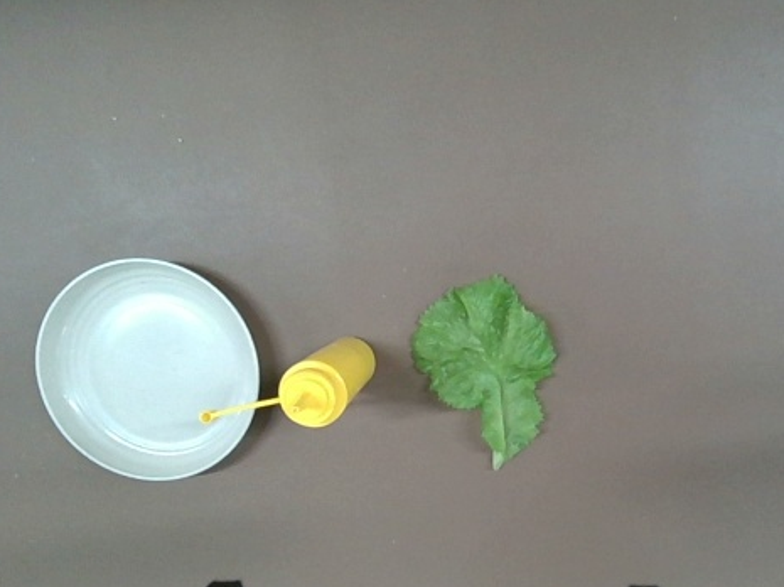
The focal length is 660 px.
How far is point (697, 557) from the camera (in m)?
0.62
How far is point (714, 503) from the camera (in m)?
0.61
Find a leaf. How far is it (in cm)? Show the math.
Position in the image: (486, 351)
Opposite edges: (442, 298), (540, 421)
Apparent size = sqrt((540 - 442)^2 + (421 - 298)^2) = 157 px
True size ≈ 14.0 cm
Distance from the camera = focal length * true size / apparent size = 660 * 14.0 / 157 = 58.9 cm
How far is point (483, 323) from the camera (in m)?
0.57
